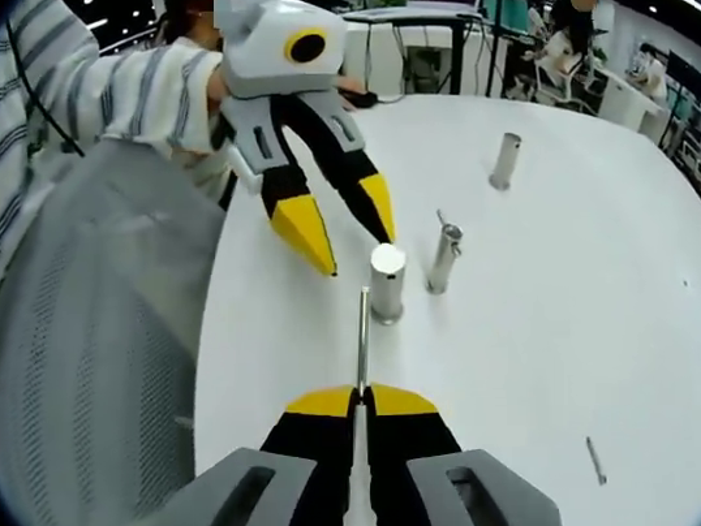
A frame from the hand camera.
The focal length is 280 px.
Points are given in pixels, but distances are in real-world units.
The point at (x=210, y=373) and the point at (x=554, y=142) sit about 54.9 centimetres from each other.
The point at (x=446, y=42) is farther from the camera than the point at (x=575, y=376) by 118.3 centimetres.
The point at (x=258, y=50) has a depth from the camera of 11.5 centimetres.
